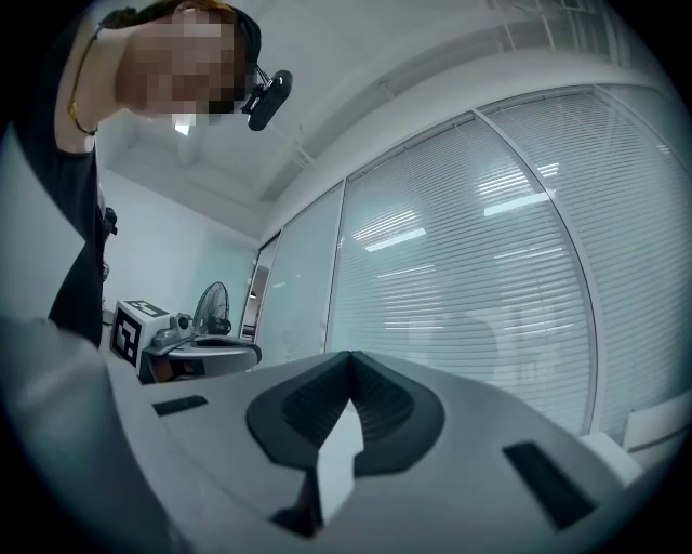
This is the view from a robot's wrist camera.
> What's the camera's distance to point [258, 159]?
85.2 in
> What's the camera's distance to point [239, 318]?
83.3 in
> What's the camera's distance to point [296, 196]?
78.9 in
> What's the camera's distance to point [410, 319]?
24.1 in
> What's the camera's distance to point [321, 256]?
45.2 in
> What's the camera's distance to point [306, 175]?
81.6 in
